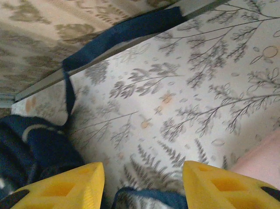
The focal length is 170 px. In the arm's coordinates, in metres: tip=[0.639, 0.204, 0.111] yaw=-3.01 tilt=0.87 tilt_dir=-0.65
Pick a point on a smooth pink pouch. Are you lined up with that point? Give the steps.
Smooth pink pouch: pixel (258, 165)
Where the gripper would land, going straight down: (202, 150)
Gap right in the picture ≈ 0.044 m
Gap up in the picture ≈ -0.009 m
Picture right, in the arm's axes = (cos(yaw), sin(yaw)) = (cos(-3.01), sin(-3.01)) = (-0.991, -0.131)
Picture up, in the arm's axes = (-sin(yaw), cos(yaw)) = (0.131, -0.991)
Move = gap right · picture right + gap up · picture up = 0.044 · (-0.991, -0.131) + (-0.009) · (0.131, -0.991) = (-0.045, 0.003) m
Target = tip + move = (0.639, 0.204) + (-0.045, 0.003) = (0.594, 0.207) m
Length of the move = √((-0.045)² + 0.003²) = 0.045 m
Lined up (within 0.02 m)? 0.045 ≥ 0.02, so no
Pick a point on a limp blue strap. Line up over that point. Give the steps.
Limp blue strap: pixel (118, 30)
Where the gripper would land, going straight down: (202, 150)
Gap right in the picture ≈ -0.105 m
Gap up in the picture ≈ 0.159 m
Picture right, in the arm's axes = (cos(yaw), sin(yaw)) = (cos(-3.01), sin(-3.01)) = (-0.991, -0.131)
Picture up, in the arm's axes = (-sin(yaw), cos(yaw)) = (0.131, -0.991)
Move = gap right · picture right + gap up · picture up = -0.105 · (-0.991, -0.131) + 0.159 · (0.131, -0.991) = (0.125, -0.144) m
Target = tip + move = (0.639, 0.204) + (0.125, -0.144) = (0.764, 0.060) m
Length of the move = √(0.125² + (-0.144)²) = 0.191 m
Lined up before moving (within 0.02 m)? 0.191 ≥ 0.02, so no
